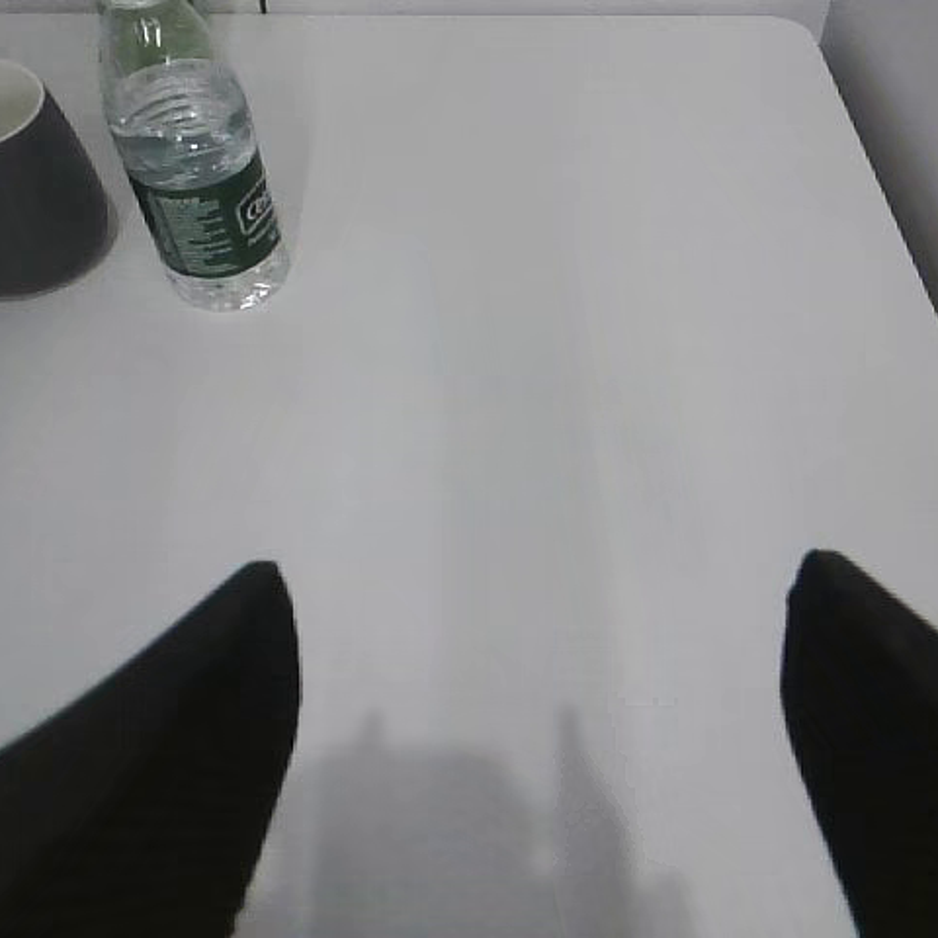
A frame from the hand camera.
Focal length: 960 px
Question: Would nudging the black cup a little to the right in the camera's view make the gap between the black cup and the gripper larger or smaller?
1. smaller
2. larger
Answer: 1

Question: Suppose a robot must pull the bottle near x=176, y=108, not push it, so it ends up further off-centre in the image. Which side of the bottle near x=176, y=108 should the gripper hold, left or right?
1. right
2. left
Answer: 2

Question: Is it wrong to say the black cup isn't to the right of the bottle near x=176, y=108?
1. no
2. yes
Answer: 1

